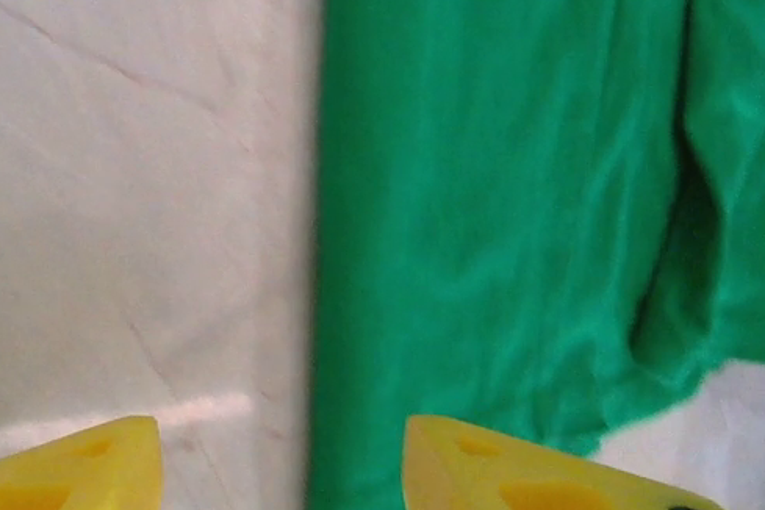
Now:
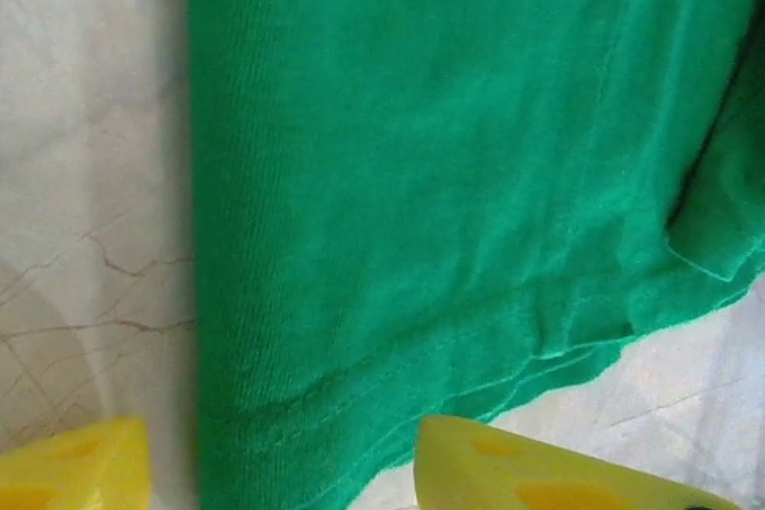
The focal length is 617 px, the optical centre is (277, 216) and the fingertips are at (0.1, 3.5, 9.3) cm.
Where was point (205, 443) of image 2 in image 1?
out of view
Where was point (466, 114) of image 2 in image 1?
[482, 280]
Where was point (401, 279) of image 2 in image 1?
[442, 397]
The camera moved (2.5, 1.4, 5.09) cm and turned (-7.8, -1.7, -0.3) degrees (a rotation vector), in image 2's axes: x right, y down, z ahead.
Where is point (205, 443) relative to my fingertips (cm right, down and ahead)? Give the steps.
In image 1: out of view, so can't triangulate
Estimated depth ≈ 9.8 cm
Right of the camera = (x − centre x) × depth ÷ focal length = (205 − 277) × 9.8 ÷ 617 = -1.1 cm
Down from the camera = (y − centre y) × depth ÷ focal length = (443 − 216) × 9.8 ÷ 617 = 3.6 cm
Offset = (right, down, depth) − fingertips = (-1.1, 3.6, 9.8) − (0.1, 3.5, 9.3) = (-1.2, 0.1, 0.5) cm
Between the fingers? yes
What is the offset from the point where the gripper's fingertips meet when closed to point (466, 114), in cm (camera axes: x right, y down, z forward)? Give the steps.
In image 1: (482, 280)
Lens distortion: small
Without the rotation = (482, 280) rotated by (7.8, 1.7, 0.3) degrees = (501, 197)
Shift in y = 197 − 114 = 83 px
Pixels from centre = 197 − 216 = -19 px
Depth = (focal length × move down − pixels from centre × move ahead) ÷ shift = (617 × 1.4 − (-19) × 5.09) ÷ 83 = (863.8 − (-96.71)) ÷ 83 = 960.51 ÷ 83 = 11.6 cm
Right of the camera = (x − centre x) × depth ÷ focal length = (466 − 277) × 11.6 ÷ 617 = 3.6 cm
Down from the camera = (y − centre y) × depth ÷ focal length = (114 − 216) × 11.6 ÷ 617 = -1.9 cm
Offset = (right, down, depth) − fingertips = (3.6, -1.9, 11.6) − (0.1, 3.5, 9.3) = (3.5, -5.4, 2.3) cm
Between the fingers? no
